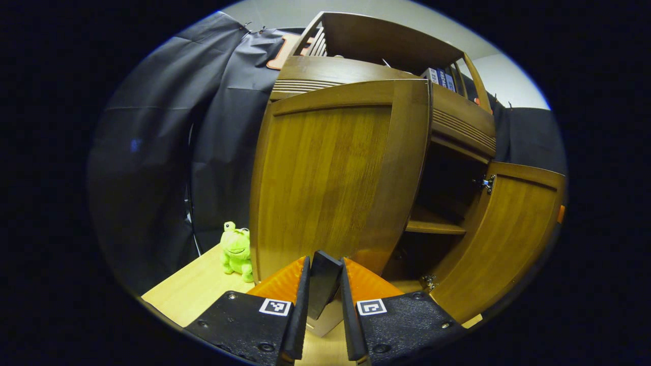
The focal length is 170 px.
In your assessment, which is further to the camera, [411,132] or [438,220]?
[438,220]

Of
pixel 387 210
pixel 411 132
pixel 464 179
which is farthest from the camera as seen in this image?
pixel 464 179

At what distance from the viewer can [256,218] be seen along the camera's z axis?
290 millimetres

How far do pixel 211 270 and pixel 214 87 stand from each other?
779 millimetres

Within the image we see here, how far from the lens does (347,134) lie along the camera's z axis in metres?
0.147

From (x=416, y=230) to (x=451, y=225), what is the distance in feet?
0.456

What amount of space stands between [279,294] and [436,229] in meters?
0.344

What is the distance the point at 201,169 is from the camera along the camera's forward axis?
1.604 feet

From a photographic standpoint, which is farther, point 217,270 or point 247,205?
point 247,205

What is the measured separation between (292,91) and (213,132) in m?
0.435

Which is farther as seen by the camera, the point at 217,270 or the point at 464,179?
the point at 217,270

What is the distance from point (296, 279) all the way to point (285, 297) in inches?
0.90

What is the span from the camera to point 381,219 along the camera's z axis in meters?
0.130

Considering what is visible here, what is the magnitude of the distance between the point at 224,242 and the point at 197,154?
0.380m

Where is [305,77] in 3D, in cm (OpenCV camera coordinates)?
(-3.7, -23.4, 24.4)

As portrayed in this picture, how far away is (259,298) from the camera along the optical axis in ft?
0.201

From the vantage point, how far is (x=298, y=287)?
0.276 ft

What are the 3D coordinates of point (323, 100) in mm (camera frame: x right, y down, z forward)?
(-2, -109, 161)

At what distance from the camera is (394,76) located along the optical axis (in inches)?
9.10

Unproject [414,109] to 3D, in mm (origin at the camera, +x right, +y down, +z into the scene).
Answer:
(68, -67, 99)

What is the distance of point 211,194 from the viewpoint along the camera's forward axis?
1.780 feet

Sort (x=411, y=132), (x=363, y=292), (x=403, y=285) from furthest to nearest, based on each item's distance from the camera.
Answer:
(x=403, y=285) > (x=411, y=132) > (x=363, y=292)

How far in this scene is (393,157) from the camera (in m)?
0.118
